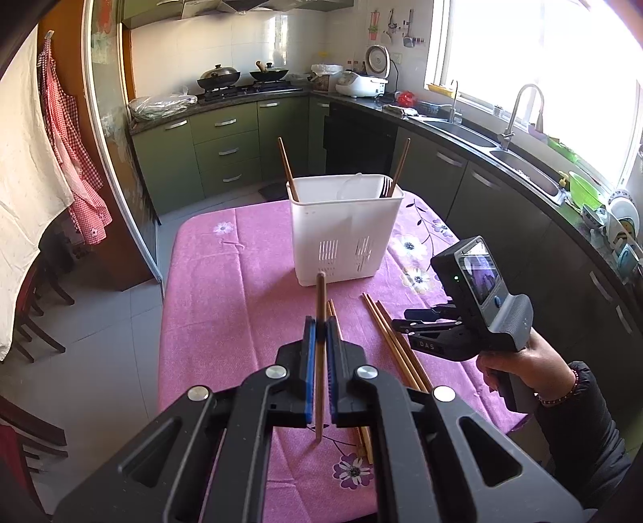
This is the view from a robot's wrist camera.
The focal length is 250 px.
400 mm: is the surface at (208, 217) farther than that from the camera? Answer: Yep.
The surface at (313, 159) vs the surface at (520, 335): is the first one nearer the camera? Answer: Nope.
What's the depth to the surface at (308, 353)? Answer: 92 mm.
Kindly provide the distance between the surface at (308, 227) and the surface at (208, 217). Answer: 323 mm.
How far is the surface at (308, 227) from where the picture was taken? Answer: 294 mm.
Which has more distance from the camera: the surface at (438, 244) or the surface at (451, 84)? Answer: The surface at (451, 84).
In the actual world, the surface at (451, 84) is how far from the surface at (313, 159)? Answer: 1223 mm.
